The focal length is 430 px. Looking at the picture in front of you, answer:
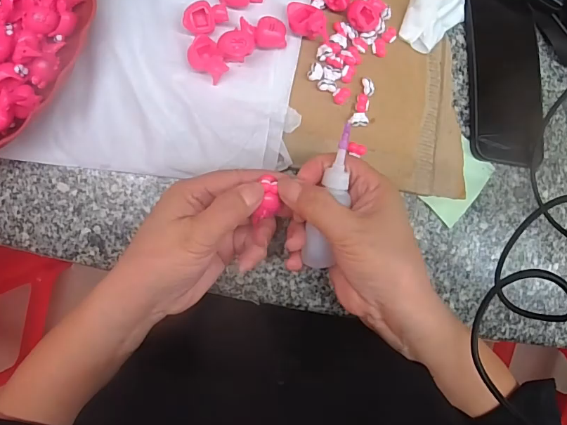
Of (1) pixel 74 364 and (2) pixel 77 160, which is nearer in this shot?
(1) pixel 74 364

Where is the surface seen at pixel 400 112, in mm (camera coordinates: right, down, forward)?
(93, -79, 326)

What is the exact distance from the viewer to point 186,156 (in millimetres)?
304

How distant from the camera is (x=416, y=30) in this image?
12.51 inches

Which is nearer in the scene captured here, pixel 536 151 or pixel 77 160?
pixel 77 160

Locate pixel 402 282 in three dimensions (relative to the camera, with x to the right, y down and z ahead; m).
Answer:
(0.071, 0.040, 0.248)

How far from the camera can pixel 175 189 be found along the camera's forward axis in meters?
0.266

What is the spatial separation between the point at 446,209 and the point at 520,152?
3.63 inches

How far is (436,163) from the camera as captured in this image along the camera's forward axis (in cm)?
33.4

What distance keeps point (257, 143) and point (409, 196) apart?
0.425ft

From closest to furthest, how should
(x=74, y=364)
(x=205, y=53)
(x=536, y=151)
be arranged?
(x=74, y=364), (x=205, y=53), (x=536, y=151)

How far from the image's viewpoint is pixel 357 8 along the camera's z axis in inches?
11.80

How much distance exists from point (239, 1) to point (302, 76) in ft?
0.244

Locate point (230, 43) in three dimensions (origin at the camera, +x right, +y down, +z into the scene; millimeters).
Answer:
(-34, -114, 274)

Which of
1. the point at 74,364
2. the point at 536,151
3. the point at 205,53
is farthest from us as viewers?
the point at 536,151

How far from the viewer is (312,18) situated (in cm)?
28.4

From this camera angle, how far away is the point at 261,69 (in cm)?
30.4

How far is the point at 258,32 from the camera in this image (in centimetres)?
28.9

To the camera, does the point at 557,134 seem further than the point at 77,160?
Yes

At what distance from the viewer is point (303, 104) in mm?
314

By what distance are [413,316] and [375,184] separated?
8.7 cm

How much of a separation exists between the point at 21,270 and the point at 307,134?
2.545 ft

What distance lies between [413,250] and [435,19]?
194 mm
